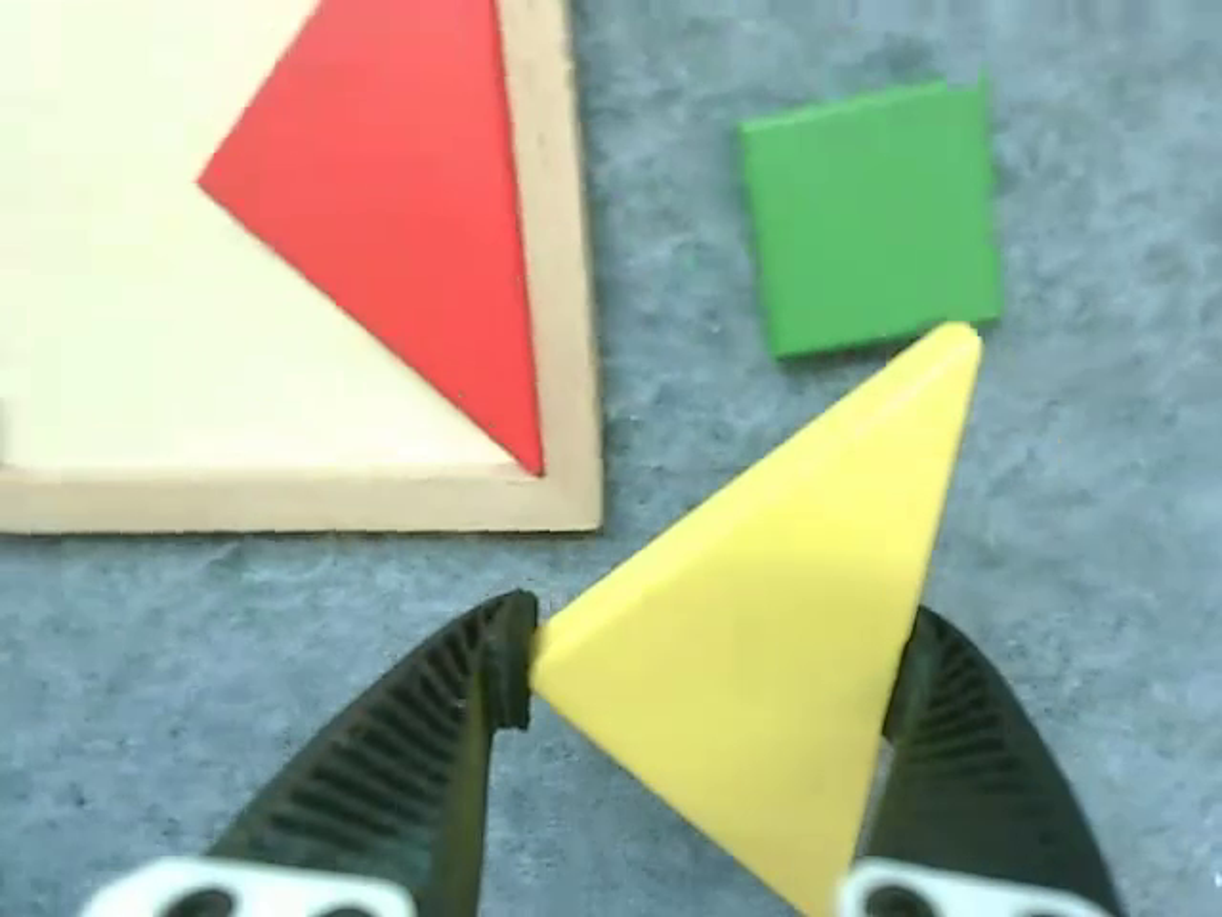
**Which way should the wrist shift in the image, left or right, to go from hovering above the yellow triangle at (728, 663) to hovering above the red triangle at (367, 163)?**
left

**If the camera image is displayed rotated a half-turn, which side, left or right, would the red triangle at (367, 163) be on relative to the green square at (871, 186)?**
right

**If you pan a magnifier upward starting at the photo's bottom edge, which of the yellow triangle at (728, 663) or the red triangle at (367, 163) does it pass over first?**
the yellow triangle

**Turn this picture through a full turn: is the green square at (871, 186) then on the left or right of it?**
right

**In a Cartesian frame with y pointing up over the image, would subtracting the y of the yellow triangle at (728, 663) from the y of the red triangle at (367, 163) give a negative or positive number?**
positive

